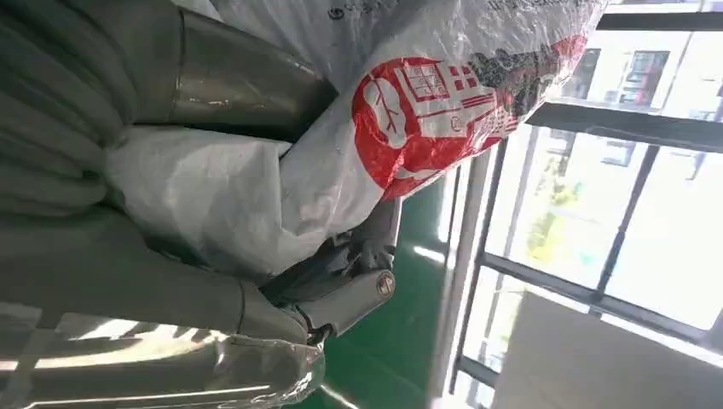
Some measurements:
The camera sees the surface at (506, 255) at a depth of 1.906 m.
